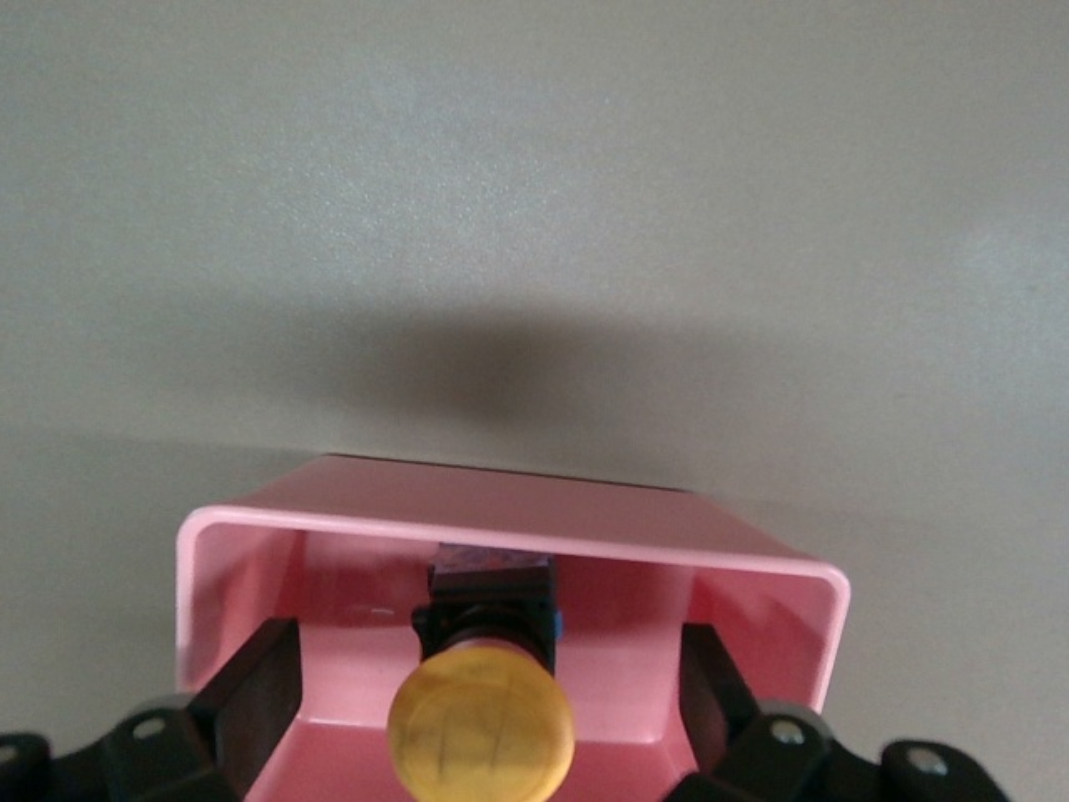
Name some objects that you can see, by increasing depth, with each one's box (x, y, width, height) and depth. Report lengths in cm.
1. yellow round knob: [388, 645, 187, 157], 12.7 cm
2. pink plastic bin: [177, 456, 672, 346], 20.3 cm

